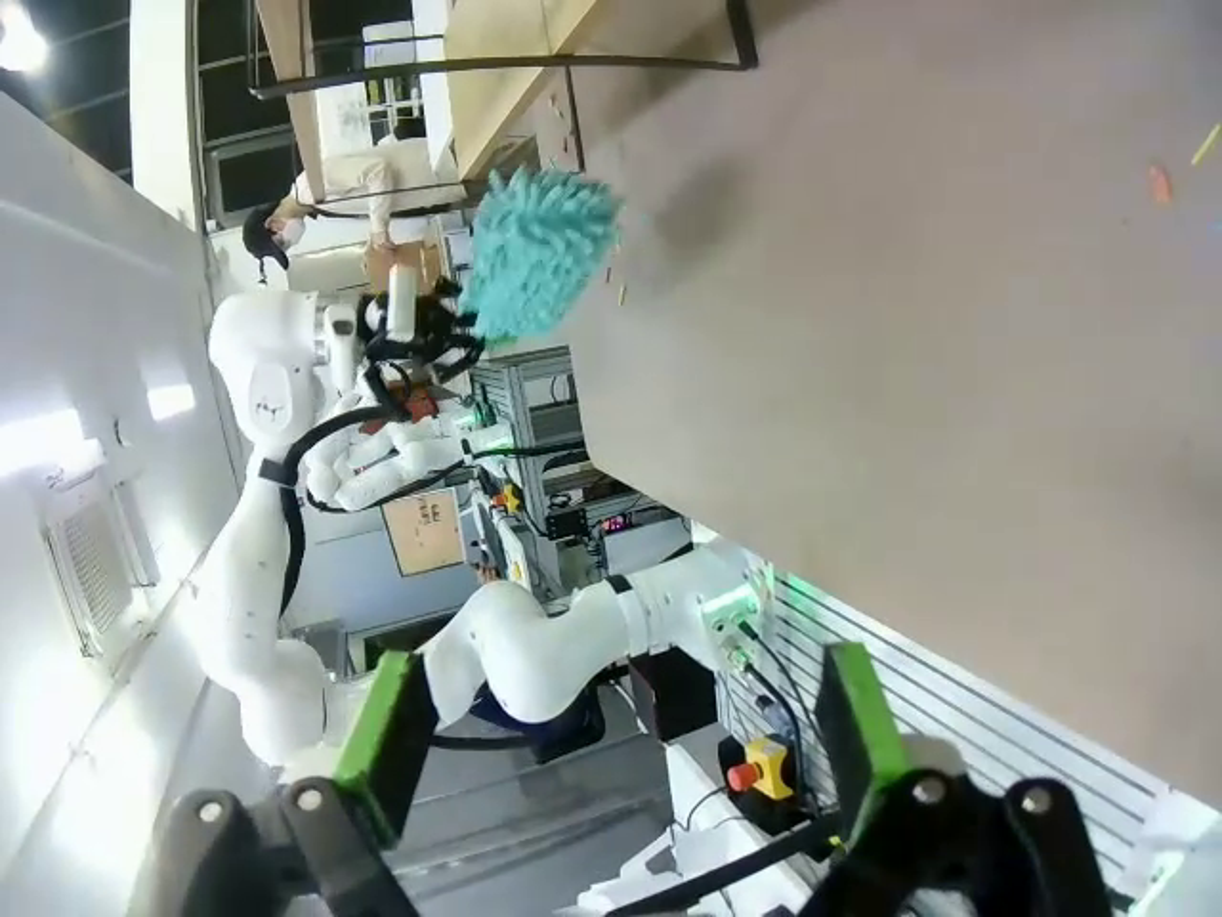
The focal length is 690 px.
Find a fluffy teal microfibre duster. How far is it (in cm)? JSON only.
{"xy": [545, 228], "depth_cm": 50.2}
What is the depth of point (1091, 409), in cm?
27.9
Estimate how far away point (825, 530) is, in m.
0.527
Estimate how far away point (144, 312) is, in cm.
378.3
